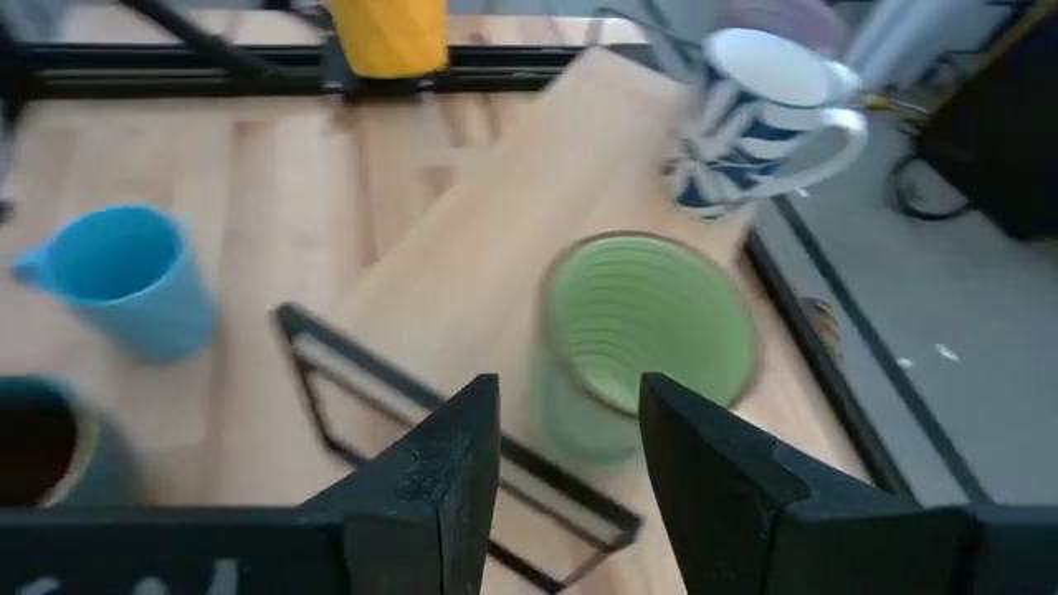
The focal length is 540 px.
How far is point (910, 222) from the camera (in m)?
2.124
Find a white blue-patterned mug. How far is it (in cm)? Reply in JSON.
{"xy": [769, 90], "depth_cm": 31.4}
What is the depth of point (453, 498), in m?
0.063
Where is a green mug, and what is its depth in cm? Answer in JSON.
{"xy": [645, 311], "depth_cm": 25.4}
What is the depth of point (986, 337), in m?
1.838
